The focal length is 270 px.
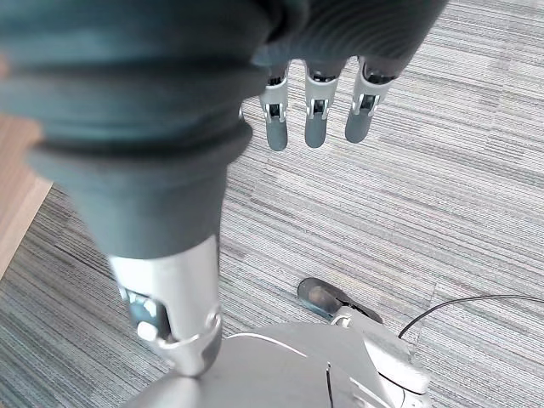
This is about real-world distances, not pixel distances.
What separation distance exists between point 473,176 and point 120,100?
0.75 metres

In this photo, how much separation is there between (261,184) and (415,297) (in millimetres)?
429

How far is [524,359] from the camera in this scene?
51.8cm

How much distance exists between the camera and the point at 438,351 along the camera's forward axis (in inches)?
21.57

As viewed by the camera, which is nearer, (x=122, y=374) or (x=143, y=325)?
(x=143, y=325)

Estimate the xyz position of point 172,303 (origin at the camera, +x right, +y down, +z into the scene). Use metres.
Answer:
(-0.023, 0.023, 0.072)

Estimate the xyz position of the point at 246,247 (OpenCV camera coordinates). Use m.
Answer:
(-0.032, 0.076, 0.659)

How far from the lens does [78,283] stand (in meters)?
0.72

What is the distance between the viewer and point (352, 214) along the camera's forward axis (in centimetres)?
62.8

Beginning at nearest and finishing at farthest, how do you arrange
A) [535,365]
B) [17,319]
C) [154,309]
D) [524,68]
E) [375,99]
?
[154,309]
[375,99]
[535,365]
[524,68]
[17,319]

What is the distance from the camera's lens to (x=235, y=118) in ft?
0.19

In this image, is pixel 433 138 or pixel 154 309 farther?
pixel 433 138

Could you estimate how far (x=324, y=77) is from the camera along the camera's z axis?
5.66 inches

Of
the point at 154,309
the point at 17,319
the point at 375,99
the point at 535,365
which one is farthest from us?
the point at 17,319

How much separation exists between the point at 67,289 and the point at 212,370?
80.1 cm

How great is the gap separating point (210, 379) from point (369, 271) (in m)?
0.57

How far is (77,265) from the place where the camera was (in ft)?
2.40

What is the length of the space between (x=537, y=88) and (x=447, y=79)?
0.20 m

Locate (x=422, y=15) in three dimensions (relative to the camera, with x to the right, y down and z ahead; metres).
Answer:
(0.043, -0.053, 0.070)

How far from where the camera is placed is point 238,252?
661mm

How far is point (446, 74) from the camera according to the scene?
0.67 m

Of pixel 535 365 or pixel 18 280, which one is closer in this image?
pixel 535 365
